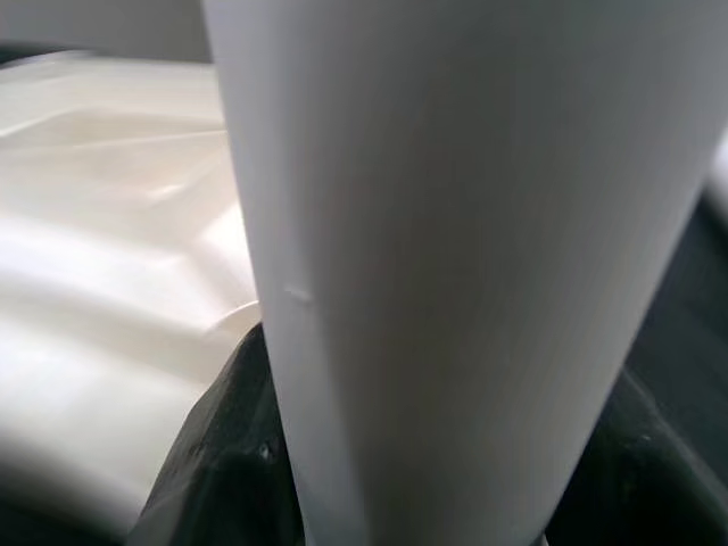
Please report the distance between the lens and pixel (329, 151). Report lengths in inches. From the viewpoint of this photo, pixel (329, 151) is 1.8 inches away.
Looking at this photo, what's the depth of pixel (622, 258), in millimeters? In this image, the depth of pixel (622, 258) is roughly 55 millimeters.
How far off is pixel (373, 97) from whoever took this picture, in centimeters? The z-distance from the camera to pixel (373, 97) is 4.2 centimeters.
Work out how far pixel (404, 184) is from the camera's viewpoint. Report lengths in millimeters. Pixel (404, 184) lies at roughly 46 millimeters from the camera.
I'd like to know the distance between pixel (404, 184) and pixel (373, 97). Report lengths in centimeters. The 3D distance between pixel (404, 184) and pixel (373, 97) comes to 0.9 centimeters.
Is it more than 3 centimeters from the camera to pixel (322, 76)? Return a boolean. True
